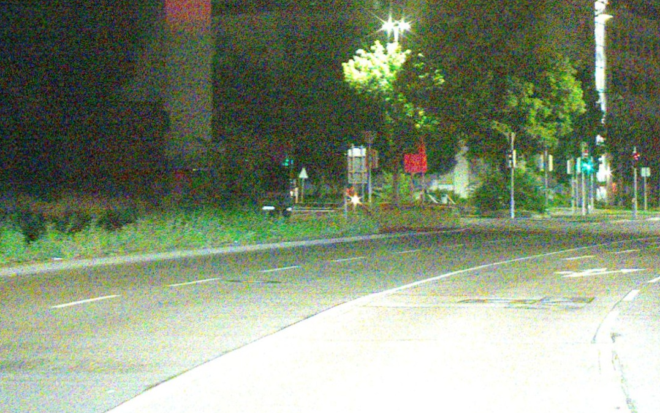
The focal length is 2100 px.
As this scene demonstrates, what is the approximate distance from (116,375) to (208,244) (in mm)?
30096

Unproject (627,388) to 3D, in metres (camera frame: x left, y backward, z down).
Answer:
(-2.32, -16.37, 1.40)

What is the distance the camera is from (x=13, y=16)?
56.1m

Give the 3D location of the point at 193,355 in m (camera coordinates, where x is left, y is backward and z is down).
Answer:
(1.25, -19.23, 1.35)

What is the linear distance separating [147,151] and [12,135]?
14938 mm

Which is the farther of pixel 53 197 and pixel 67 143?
pixel 53 197

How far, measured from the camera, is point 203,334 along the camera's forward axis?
21811 mm

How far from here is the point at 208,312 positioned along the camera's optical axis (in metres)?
25.5

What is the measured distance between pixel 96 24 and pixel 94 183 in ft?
16.0

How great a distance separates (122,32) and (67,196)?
192 inches

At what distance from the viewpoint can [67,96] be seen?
59.1m

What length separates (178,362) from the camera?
1852 cm

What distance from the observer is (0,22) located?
55843 mm

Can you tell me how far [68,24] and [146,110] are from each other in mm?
7633

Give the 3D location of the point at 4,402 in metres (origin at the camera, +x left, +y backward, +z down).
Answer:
(2.29, -14.74, 1.37)

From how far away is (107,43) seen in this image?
58.7m

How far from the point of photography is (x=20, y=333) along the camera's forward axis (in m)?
21.5

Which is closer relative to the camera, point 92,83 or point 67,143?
point 67,143

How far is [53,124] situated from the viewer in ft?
190

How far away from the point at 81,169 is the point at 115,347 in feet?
129
